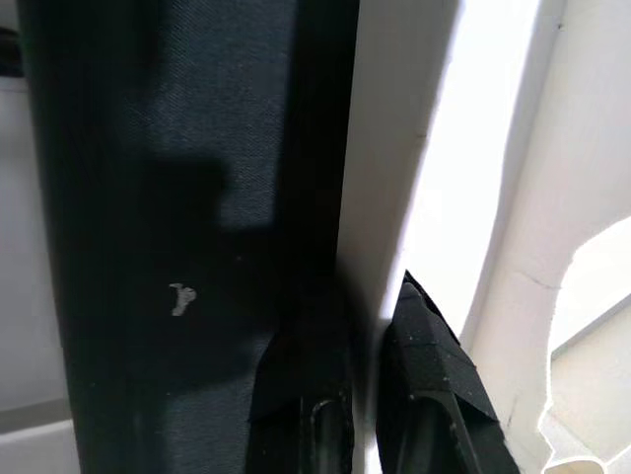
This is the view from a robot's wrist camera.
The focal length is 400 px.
Tell me the distance from the camera to the spot at 135,126. In cm, please. Tell me briefly.
8.5 cm, roughly.

camera to the spot at 122,157 distance pls
In cm, please. Tell me briefly.
Maybe 8.6 cm.

From where the camera is, is the spot at 456,393 the more distant one compared to the spot at 285,186?
no

How far is the spot at 131,326 located from the spot at 267,149? In cm, please. Tell me briefly.
Around 5.8 cm, point to point.

How far is the spot at 267,149 from me, looking through this camera? In cm, please. Tell me briefly.
Depth: 9.4 cm.

Depth to the spot at 189,94, please. In cm, please. Tell me briefly.
Maybe 8.5 cm.

Are the camera and the spot at 131,326 less than 7.6 cm apart?
no

